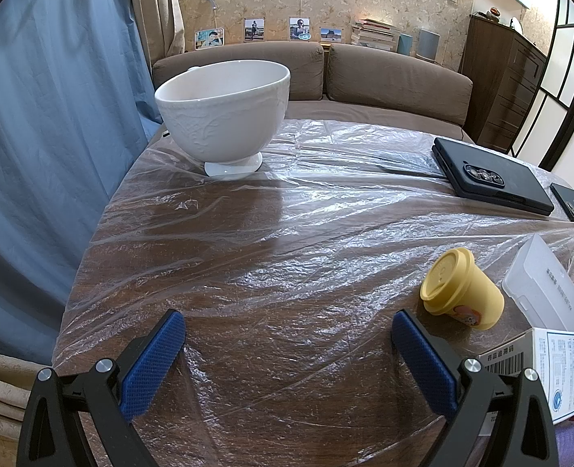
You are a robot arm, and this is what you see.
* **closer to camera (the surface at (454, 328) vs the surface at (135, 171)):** the surface at (454, 328)
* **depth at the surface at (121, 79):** 28 in
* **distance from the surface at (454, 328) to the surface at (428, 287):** 1 in
